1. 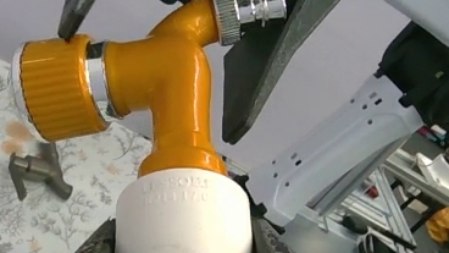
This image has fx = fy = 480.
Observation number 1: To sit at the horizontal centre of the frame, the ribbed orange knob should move right.
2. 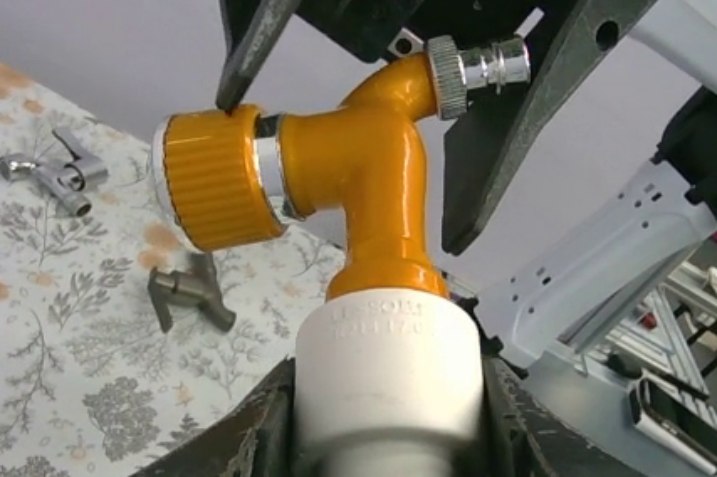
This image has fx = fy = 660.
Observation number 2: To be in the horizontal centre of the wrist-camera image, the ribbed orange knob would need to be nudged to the right.
